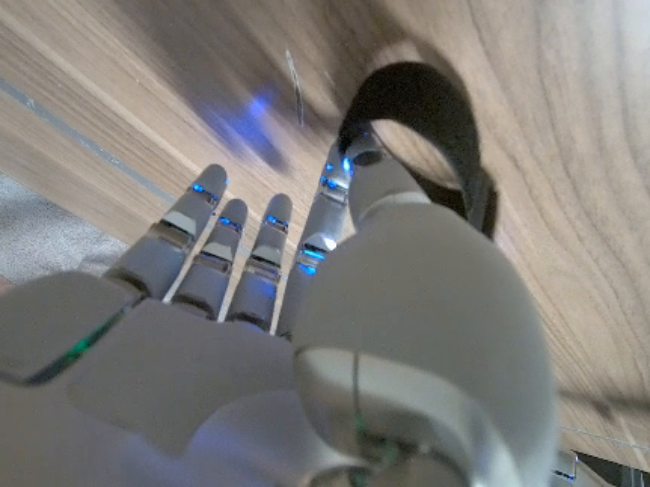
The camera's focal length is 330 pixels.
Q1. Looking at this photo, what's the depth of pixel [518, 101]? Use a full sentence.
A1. From the viewpoint of this photo, pixel [518, 101] is 12 cm away.

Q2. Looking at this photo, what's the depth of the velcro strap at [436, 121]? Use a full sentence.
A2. From the viewpoint of this photo, the velcro strap at [436, 121] is 12 cm away.

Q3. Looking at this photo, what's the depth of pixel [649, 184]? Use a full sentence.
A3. From the viewpoint of this photo, pixel [649, 184] is 14 cm away.

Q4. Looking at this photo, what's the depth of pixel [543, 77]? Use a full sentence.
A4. From the viewpoint of this photo, pixel [543, 77] is 11 cm away.

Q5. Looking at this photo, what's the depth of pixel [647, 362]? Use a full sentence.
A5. From the viewpoint of this photo, pixel [647, 362] is 26 cm away.

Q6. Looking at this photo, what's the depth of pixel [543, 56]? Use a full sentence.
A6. From the viewpoint of this photo, pixel [543, 56] is 11 cm away.

